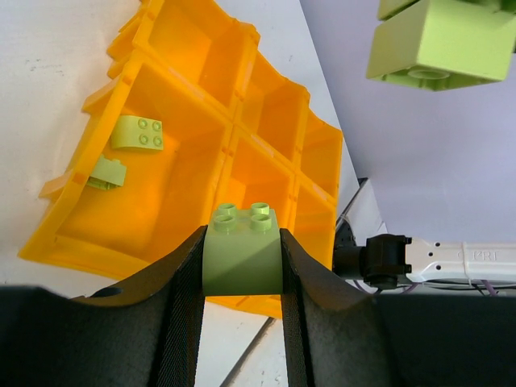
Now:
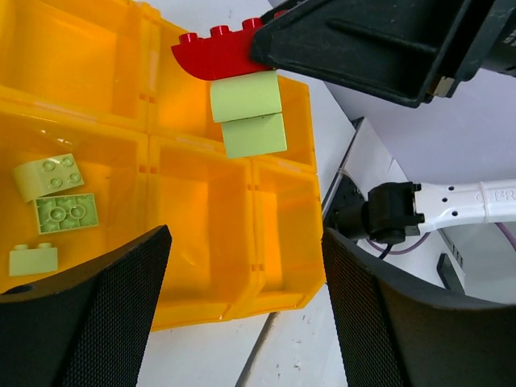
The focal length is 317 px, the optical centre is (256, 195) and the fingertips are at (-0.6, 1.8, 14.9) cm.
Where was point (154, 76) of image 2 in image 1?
[247, 81]
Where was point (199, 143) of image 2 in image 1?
[264, 145]
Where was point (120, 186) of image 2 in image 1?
[191, 161]
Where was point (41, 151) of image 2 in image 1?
[136, 112]
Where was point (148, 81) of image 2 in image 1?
[242, 83]
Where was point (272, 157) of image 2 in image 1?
[309, 179]
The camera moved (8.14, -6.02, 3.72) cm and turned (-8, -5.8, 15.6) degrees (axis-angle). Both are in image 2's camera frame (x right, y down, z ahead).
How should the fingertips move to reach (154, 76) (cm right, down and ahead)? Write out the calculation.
In image 1: (247, 81)
Lens distortion: small
With the camera's turn undone = (247, 81) rotated by (8, 5.8, -15.6) degrees = (241, 32)
Shift in x = 241 - 154 = 87 px
Pixels from centre = 241 - 256 = -15 px
Depth = (focal length * move right - pixels from centre * move ahead) / shift = (317 * 8.14 - (-15) * 3.72) / 87 = (2580.38 - (-55.8)) / 87 = 2636.18 / 87 = 30.3 cm
Right of the camera: about -9.9 cm
Down from the camera: about -11.5 cm
Offset = (right, down, depth) - fingertips = (-9.9, -11.5, 30.3) - (-0.6, 1.8, 14.9) = (-9.3, -13.3, 15.4) cm
If I closed now, would that point be between the fingertips? no
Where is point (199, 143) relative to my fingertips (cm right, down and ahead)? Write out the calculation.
In image 1: (264, 145)
Lens distortion: small
With the camera's turn undone = (264, 145) rotated by (8, 5.8, -15.6) degrees = (276, 94)
Shift in x = 276 - 199 = 77 px
Pixels from centre = 276 - 256 = 20 px
Depth = (focal length * move right - pixels from centre * move ahead) / shift = (317 * 8.14 - 20 * 3.72) / 77 = (2580.38 - 74.4) / 77 = 2505.98 / 77 = 32.5 cm
Right of the camera = (x - centre x) * depth / focal length = (199 - 256) * 32.5 / 317 = -5.8 cm
Down from the camera = (y - centre y) * depth / focal length = (143 - 195) * 32.5 / 317 = -5.3 cm
Offset = (right, down, depth) - fingertips = (-5.8, -5.3, 32.5) - (-0.6, 1.8, 14.9) = (-5.2, -7.1, 17.6) cm
If I closed now, would that point be between the fingertips? no
